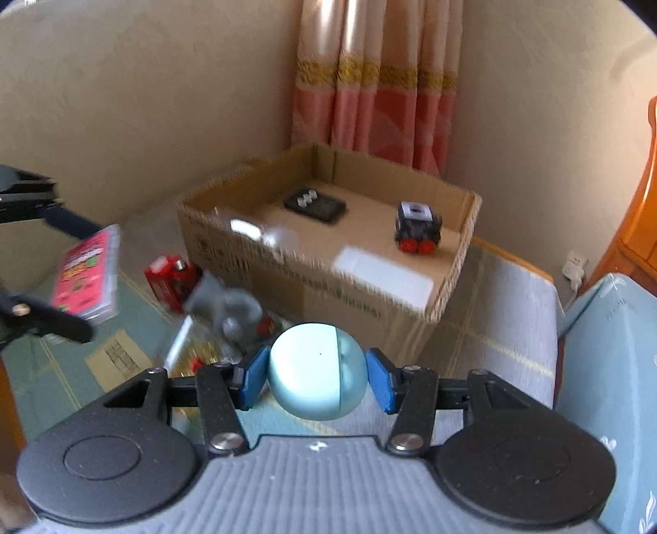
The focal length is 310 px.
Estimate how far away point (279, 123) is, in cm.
57.1
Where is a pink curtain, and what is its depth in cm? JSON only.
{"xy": [370, 90], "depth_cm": 49.4}
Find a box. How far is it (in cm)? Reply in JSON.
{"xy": [312, 279], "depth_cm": 22.0}
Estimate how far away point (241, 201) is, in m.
0.346
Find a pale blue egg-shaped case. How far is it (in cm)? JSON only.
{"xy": [316, 376], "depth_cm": 12.0}
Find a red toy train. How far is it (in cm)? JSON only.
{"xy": [171, 279], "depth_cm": 24.3}
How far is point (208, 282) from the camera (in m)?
0.248
